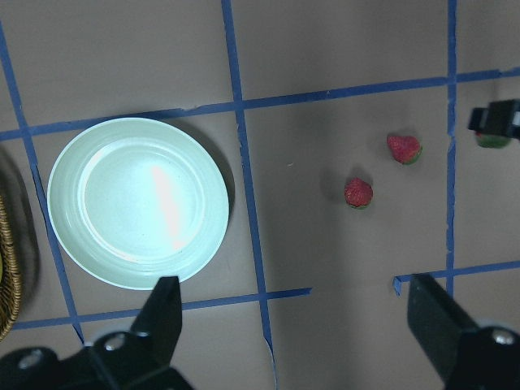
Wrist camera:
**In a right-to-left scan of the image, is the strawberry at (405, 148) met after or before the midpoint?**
Before.

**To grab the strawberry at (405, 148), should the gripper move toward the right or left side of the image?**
Right.

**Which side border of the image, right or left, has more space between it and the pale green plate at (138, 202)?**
Right.

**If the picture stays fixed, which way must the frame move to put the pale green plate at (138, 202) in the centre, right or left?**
Left.

